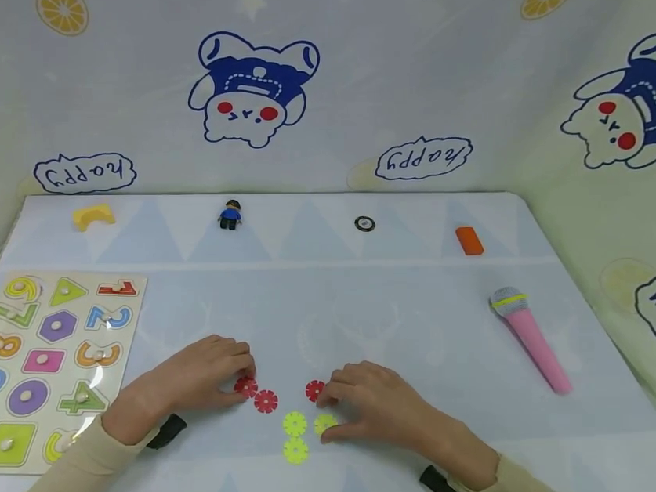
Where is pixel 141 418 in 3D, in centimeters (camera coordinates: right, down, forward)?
(-19.6, 20.3, 36.4)

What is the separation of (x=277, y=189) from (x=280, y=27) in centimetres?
32.0

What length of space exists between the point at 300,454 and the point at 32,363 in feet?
1.27

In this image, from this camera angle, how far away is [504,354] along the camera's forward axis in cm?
60.8

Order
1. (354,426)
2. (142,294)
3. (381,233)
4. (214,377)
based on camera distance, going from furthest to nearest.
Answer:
(381,233) → (142,294) → (354,426) → (214,377)

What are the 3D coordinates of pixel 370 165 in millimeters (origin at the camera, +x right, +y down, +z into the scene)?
(80, -171, 726)

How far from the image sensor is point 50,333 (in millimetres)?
480

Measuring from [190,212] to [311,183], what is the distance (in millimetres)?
245

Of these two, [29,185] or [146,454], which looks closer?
[146,454]

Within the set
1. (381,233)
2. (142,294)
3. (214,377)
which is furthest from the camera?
(381,233)

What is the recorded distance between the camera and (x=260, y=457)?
1.498 ft

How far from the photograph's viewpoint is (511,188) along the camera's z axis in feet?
2.72

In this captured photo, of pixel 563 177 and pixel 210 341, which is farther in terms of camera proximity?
pixel 563 177

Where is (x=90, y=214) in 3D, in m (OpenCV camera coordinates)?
(-0.409, -0.062, 0.583)

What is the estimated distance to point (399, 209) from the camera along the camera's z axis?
2.506 ft

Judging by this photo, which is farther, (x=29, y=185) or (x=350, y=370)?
(x=29, y=185)

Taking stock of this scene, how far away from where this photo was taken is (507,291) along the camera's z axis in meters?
0.63

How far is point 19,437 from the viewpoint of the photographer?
0.40 meters

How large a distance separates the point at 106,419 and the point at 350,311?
14.66 inches

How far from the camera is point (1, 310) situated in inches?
19.00

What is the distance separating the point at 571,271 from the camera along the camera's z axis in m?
0.74

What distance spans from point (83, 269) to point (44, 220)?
14.0 centimetres

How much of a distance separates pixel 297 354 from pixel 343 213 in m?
0.32
